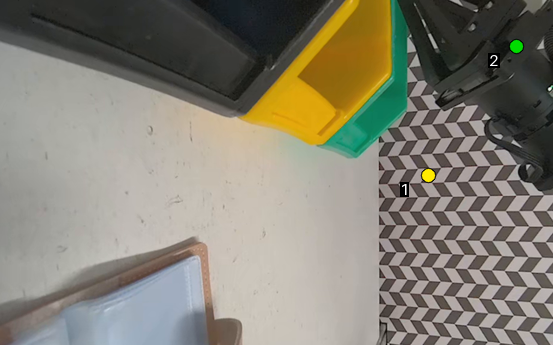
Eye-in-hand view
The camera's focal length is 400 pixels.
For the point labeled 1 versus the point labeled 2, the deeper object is the point labeled 1.
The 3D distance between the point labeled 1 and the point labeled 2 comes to 20.2 inches.
